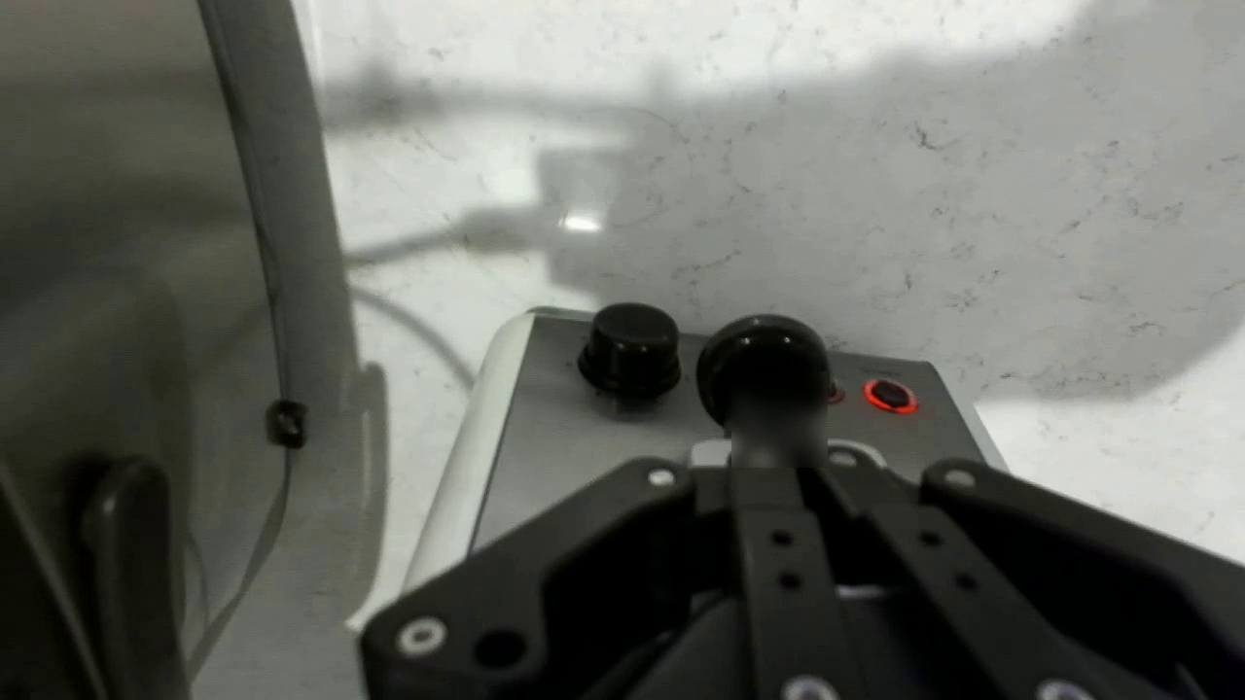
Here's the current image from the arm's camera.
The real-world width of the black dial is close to 2.8cm.
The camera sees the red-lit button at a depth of 21.0cm.
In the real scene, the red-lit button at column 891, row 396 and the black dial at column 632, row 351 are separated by 8.0cm, point to point.
